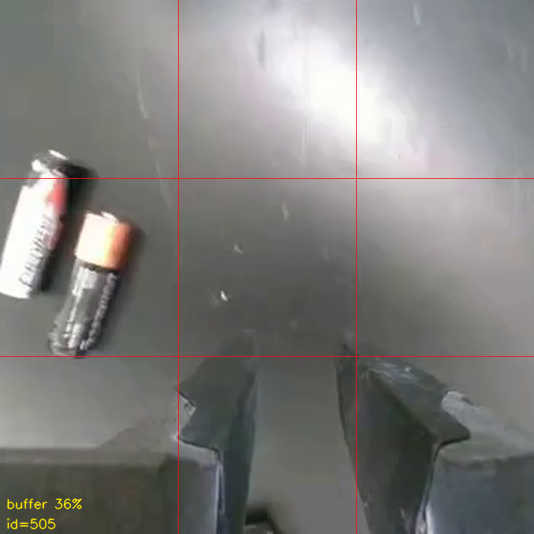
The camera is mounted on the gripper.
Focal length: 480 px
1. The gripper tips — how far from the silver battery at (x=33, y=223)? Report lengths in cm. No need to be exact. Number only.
10
